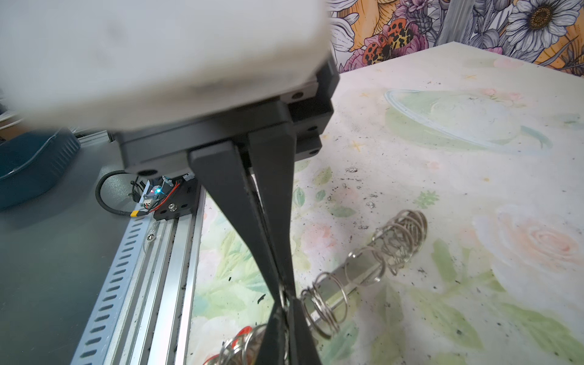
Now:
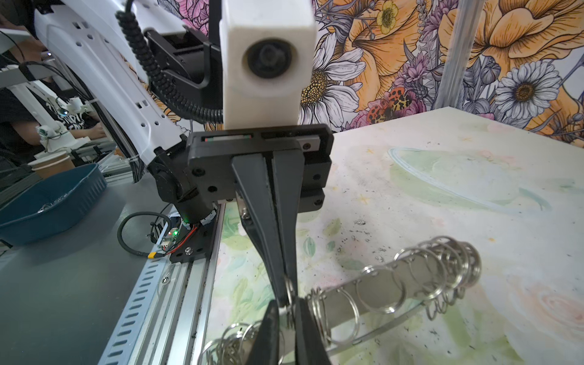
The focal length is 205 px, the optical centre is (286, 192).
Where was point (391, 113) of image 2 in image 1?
[389, 52]
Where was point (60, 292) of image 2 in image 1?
[43, 254]
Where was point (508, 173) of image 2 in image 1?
[511, 111]
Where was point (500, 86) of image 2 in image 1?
[514, 12]
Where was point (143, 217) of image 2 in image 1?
[121, 176]
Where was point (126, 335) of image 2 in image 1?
[115, 290]
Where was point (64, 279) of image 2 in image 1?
[46, 242]
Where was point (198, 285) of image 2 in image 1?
[185, 240]
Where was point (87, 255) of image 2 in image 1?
[67, 217]
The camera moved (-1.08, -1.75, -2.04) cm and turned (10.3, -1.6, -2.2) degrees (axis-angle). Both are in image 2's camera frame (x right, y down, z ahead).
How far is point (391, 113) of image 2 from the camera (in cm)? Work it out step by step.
Match in image 1: (389, 52)
Lens distortion: small, but non-square pixels can throw off triangulation
Depth by eye ≈ 69.5 cm
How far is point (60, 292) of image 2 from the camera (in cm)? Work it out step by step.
Match in image 1: (43, 254)
Lens distortion: small, but non-square pixels can throw off triangulation
Depth by eye ≈ 34.2 cm
